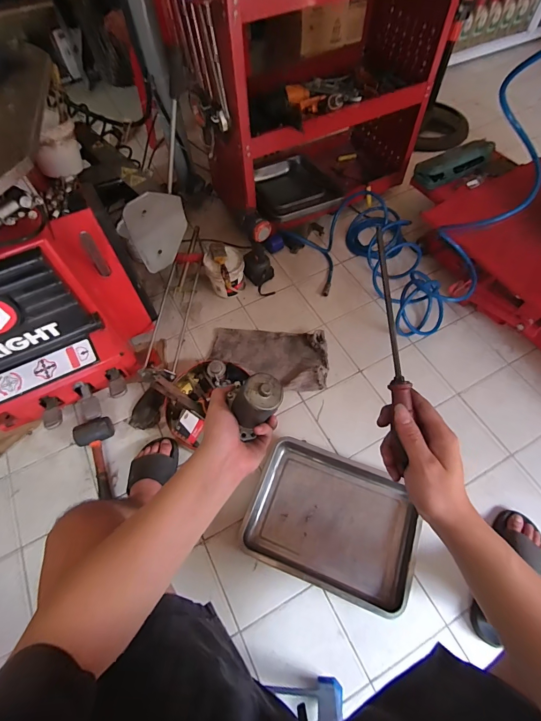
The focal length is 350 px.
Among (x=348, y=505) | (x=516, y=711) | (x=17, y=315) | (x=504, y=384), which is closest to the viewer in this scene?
(x=516, y=711)

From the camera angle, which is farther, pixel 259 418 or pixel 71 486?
pixel 71 486

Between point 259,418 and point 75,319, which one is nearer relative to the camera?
point 259,418

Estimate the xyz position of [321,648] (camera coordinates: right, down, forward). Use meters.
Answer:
(0.109, 0.615, 0.754)

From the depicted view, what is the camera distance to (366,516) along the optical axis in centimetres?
86.5

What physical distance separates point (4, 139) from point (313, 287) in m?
0.891

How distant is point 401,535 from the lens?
0.823 metres

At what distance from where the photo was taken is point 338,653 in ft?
2.447

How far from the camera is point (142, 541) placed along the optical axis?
35.6 cm

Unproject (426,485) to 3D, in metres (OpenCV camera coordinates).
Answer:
(0.154, 0.124, 0.347)

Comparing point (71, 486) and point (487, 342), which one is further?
point (487, 342)

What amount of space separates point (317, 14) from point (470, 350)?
4.900 ft

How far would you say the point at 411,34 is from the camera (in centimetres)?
109.1

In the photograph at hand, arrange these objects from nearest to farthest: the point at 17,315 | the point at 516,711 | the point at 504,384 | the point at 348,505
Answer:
the point at 516,711 < the point at 17,315 < the point at 348,505 < the point at 504,384

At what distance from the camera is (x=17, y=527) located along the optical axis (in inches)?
34.51

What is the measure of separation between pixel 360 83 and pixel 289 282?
0.655 m

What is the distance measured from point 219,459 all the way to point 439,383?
84.0 centimetres

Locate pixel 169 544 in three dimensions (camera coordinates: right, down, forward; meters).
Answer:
(-0.107, 0.193, 0.371)

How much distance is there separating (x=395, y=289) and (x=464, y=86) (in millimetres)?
1578

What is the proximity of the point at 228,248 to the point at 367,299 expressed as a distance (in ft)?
1.615

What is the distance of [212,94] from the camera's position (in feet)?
2.953

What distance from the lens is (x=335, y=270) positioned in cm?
123.9

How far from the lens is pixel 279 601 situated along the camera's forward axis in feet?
2.604
